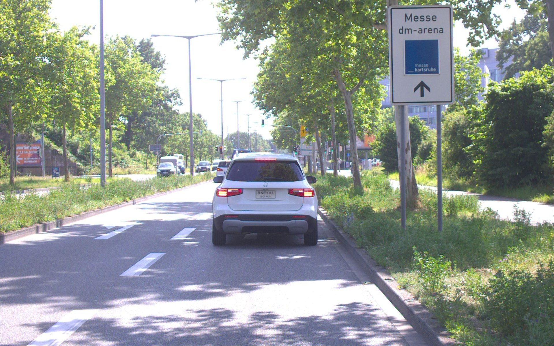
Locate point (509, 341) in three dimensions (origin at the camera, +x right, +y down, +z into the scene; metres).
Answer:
(1.76, 1.29, 7.46)

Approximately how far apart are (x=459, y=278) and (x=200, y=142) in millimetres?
57200

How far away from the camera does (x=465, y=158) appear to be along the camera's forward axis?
2031 inches

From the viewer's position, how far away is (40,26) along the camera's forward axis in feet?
176

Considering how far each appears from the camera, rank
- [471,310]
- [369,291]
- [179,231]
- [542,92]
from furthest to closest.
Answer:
[542,92]
[179,231]
[369,291]
[471,310]

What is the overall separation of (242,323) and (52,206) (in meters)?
14.5

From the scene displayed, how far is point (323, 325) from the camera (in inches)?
348

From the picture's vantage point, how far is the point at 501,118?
39.7m

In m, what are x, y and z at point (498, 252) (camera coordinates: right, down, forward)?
(3.10, 1.14, 13.75)

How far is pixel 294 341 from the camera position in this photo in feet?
26.8

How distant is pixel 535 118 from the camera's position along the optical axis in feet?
132

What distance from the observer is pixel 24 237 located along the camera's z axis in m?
18.5

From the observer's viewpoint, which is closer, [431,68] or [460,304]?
[460,304]

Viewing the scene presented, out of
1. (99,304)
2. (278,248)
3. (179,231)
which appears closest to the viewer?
(99,304)

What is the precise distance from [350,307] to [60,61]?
151 ft

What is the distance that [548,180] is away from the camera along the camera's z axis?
40.7 metres

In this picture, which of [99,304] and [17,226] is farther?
[17,226]

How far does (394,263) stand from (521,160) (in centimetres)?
2948

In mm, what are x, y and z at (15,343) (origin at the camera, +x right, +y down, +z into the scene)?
(-2155, 1434, 8209)

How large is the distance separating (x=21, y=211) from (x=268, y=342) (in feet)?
45.0

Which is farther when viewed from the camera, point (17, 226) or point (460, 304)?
point (17, 226)

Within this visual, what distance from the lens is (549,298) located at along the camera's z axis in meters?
7.15

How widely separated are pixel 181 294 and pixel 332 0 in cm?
1663
